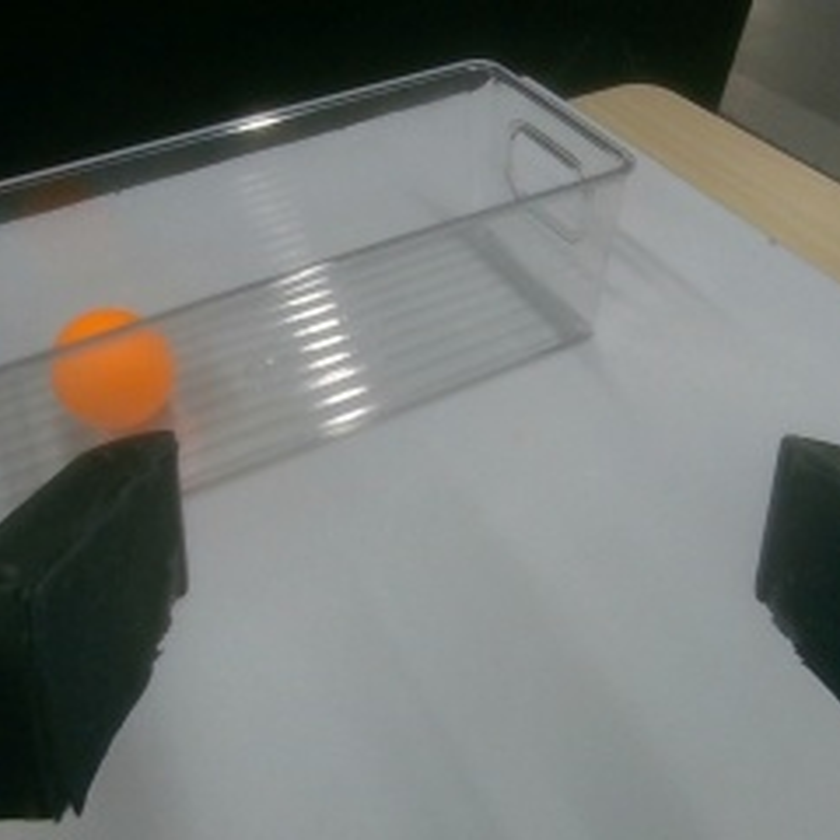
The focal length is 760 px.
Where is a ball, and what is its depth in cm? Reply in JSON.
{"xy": [113, 369], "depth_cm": 20.9}
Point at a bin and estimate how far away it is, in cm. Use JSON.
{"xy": [397, 264], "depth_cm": 22.8}
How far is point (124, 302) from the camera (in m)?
0.30
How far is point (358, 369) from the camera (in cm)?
25.8
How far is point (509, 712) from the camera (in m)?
0.20
